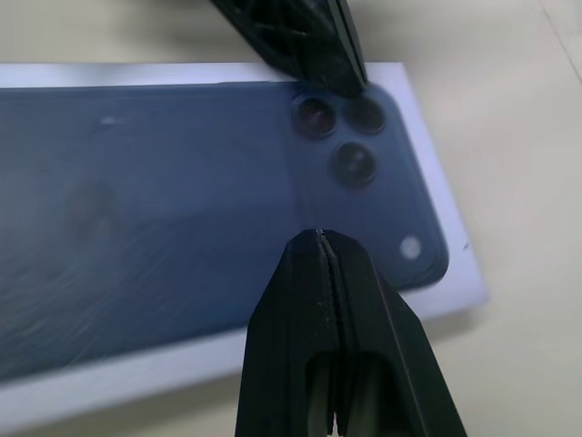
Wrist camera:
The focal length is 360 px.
### Depth order question: does pixel (324, 68) come after pixel (103, 223) going away from the camera? (yes/no)
Yes.

### How distant is pixel (103, 223) from pixel (401, 205) in cm?
9.2

### Range to pixel (285, 182) in cm?
11.3

